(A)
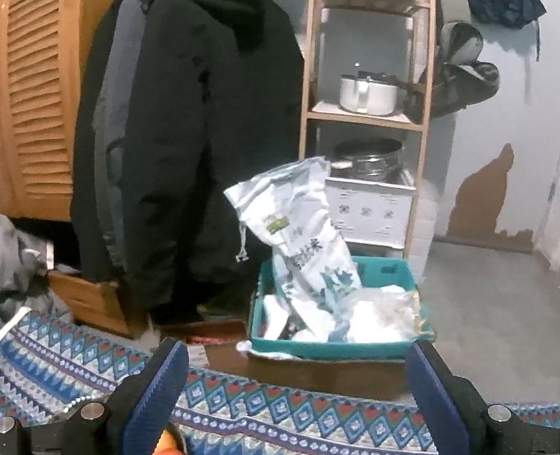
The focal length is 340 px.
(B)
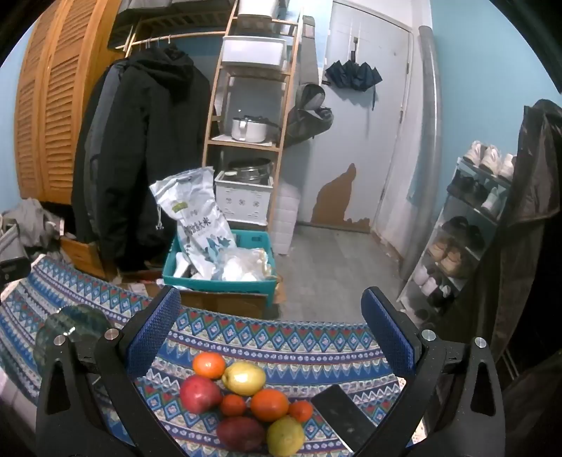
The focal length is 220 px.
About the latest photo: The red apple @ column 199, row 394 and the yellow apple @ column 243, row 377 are 85 mm apart.
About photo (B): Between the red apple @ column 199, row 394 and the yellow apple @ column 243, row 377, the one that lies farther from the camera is the yellow apple.
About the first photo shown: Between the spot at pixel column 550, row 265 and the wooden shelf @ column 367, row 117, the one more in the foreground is the wooden shelf @ column 367, row 117.
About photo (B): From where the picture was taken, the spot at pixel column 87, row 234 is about 624 mm away.
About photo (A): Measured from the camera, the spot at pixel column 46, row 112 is 684 mm away.
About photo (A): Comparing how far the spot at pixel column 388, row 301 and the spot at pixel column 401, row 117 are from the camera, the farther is the spot at pixel column 401, row 117.
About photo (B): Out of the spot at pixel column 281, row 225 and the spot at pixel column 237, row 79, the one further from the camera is the spot at pixel column 281, row 225.
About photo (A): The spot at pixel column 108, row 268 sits 738 mm from the camera.
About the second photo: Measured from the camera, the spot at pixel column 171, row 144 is 642 mm away.
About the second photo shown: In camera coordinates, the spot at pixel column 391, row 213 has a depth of 1613 mm.
